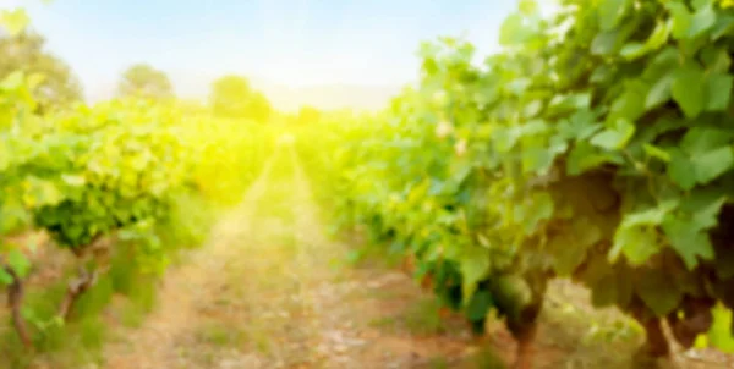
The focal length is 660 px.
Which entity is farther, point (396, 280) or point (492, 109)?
point (396, 280)

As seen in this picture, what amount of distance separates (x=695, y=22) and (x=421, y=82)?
1.85 metres

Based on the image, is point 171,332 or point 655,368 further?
point 171,332

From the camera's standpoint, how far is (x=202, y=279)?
29.2 feet

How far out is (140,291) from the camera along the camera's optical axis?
7.29 meters

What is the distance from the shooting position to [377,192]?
6285 mm

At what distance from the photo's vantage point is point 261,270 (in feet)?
30.5

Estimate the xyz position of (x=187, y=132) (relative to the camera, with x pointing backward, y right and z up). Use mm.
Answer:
(-11266, -3041, 882)

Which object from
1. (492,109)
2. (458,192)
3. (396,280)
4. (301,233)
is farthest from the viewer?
(301,233)

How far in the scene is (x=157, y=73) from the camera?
2982 inches

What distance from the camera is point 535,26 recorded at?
271cm

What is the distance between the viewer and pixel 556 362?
17.5 feet

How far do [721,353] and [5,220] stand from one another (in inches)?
229

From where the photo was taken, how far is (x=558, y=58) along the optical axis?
109 inches

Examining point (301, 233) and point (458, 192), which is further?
point (301, 233)

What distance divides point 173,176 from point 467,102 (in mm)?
5460

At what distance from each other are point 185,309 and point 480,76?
5493 mm

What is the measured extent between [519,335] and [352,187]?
5708 mm

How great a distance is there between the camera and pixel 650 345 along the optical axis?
4.62 m

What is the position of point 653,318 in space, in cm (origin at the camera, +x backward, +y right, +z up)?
(-352, 152, -71)

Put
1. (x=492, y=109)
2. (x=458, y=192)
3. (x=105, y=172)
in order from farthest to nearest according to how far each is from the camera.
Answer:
(x=105, y=172), (x=458, y=192), (x=492, y=109)

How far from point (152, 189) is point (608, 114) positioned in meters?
5.69

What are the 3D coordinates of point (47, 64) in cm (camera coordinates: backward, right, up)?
(-4603, -2218, 835)
